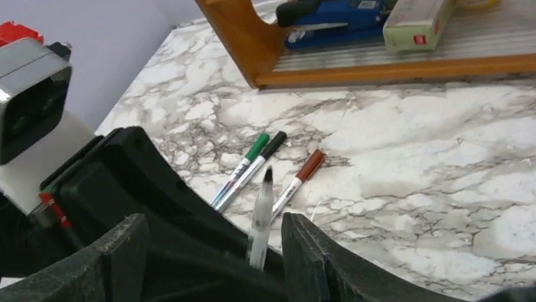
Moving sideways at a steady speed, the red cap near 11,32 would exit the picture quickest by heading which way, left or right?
left
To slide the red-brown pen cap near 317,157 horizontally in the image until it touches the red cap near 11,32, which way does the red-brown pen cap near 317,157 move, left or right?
left
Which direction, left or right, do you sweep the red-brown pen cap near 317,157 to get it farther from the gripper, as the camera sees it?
right
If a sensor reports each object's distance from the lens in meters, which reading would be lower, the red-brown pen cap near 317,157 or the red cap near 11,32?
the red cap
